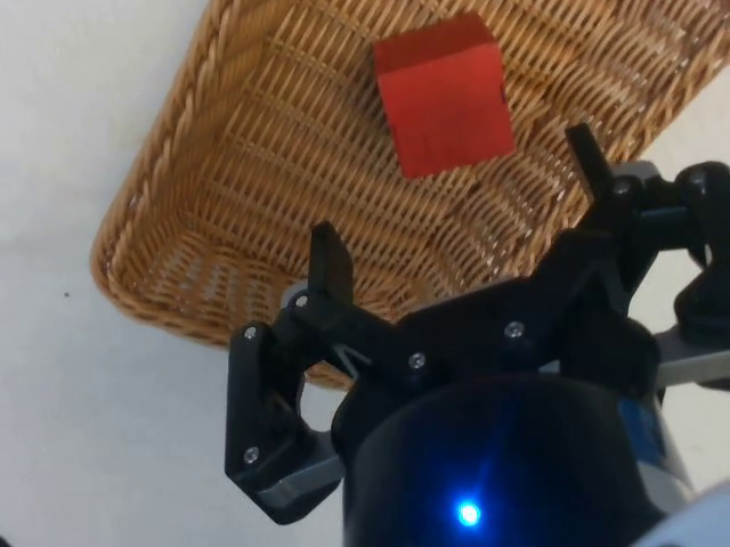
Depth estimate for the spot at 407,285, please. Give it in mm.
398 millimeters
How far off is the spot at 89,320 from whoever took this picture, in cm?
42.8 centimeters
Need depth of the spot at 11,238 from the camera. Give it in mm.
391 millimeters
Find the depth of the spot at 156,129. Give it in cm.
28.9 centimeters
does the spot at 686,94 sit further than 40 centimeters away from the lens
no
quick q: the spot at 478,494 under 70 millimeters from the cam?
no
